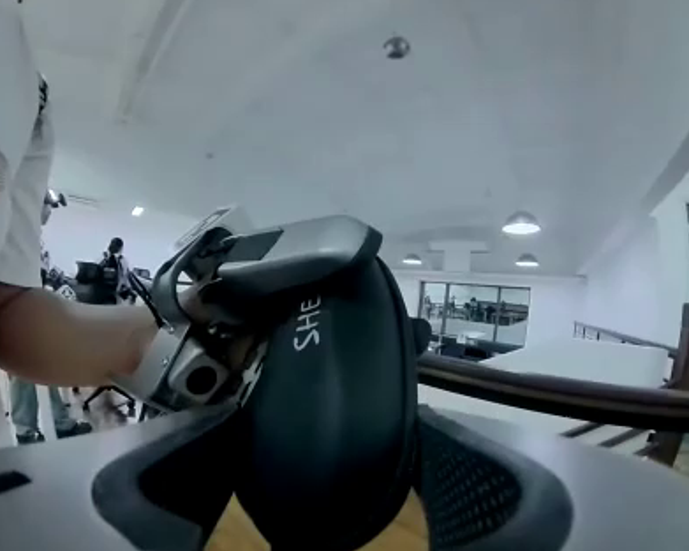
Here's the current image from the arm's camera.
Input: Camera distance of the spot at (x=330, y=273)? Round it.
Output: 0.1m.
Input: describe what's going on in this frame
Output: A person's arm reaches in from the left, with a grey device around the hand, next to a dark rounded case with pale lettering on it. Behind is a bright room with a white ceiling, hanging lamps, a dark railing and an interior window. Other people are visible in the background on the left.
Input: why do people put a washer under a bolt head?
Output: A washer spreads the clamping load over a wider area and protects the surface from damage.
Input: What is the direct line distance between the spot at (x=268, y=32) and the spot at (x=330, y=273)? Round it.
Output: 3.1m.
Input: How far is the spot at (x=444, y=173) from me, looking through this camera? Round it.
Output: 4.0m.
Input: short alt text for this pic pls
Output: Hand and dark case in a bright office
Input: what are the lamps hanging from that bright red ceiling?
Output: The ceiling is white, not red, and the lamps hanging from it are dome-shaped and lit.
